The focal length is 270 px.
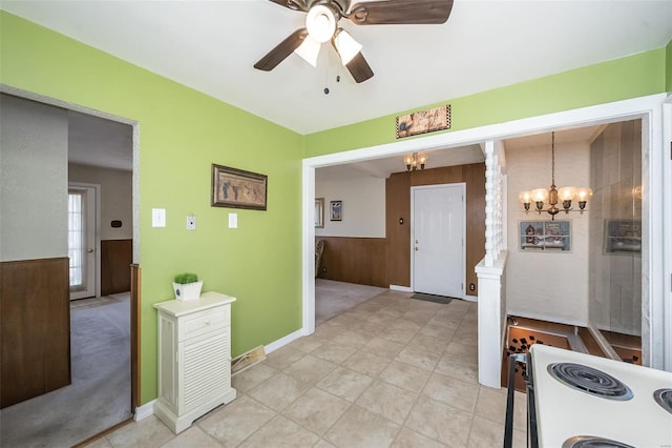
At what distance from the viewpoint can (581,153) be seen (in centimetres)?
367

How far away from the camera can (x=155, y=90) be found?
1.95 m

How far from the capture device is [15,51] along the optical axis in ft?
4.58

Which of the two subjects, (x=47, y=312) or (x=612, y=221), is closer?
(x=47, y=312)

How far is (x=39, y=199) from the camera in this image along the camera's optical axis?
2.08 m

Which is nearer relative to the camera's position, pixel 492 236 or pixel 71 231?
pixel 492 236

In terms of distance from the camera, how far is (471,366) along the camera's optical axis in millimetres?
2502

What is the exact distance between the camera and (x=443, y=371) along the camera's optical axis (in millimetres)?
2428

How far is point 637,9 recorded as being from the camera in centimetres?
136

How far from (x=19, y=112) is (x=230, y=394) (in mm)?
2652

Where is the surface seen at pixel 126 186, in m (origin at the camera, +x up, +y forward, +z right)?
(0.75, 5.37, -4.24)

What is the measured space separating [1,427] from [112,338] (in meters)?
1.46

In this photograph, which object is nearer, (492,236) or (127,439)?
(127,439)

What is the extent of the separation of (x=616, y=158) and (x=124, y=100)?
445 centimetres

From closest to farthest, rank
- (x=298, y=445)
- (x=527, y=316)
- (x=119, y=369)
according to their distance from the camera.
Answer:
(x=298, y=445) → (x=119, y=369) → (x=527, y=316)

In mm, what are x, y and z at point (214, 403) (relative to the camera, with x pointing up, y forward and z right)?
(-1290, 1911, -874)

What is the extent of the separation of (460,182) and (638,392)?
4.34 m

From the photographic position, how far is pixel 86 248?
15.9ft

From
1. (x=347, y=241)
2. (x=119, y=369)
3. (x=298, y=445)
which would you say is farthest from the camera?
(x=347, y=241)

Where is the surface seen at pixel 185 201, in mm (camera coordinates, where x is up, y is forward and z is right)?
(180, 2117, -1203)

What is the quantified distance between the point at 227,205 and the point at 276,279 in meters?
0.99

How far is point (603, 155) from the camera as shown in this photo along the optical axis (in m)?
3.14

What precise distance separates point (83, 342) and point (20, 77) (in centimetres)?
289
